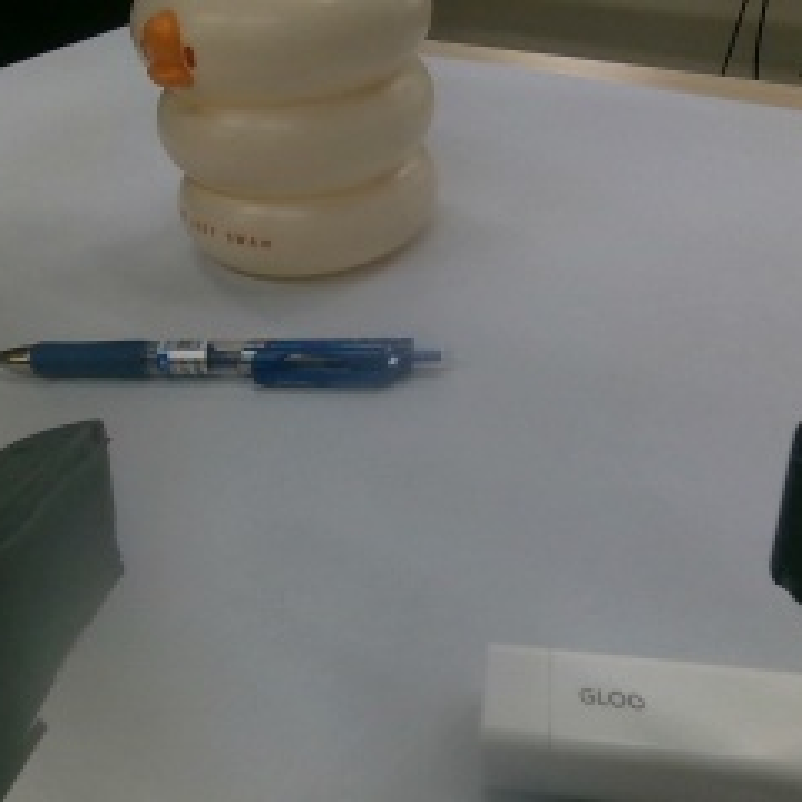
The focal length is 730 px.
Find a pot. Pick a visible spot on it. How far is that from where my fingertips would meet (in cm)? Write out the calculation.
Where the fingertips would meet: pixel (433, 442), depth: about 11.2 cm
Pot: pixel (295, 152), depth: about 23.7 cm
Forward = object depth - fingertip depth = 23.7 - 11.2 = 12.5 cm
Right of the fingertips: about -3.5 cm
Down from the fingertips: about -8.8 cm
Total distance = sqrt(forward^2 + right^2 + down^2) = sqrt(12.5^2 + (-3.5)^2 + (-8.8)^2) = 15.7 cm
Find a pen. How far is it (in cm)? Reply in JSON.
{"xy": [222, 359], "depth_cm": 22.7}
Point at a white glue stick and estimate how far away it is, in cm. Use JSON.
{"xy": [673, 736], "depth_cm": 11.5}
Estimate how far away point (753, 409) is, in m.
0.201
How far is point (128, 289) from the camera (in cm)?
27.8
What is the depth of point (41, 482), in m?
0.071
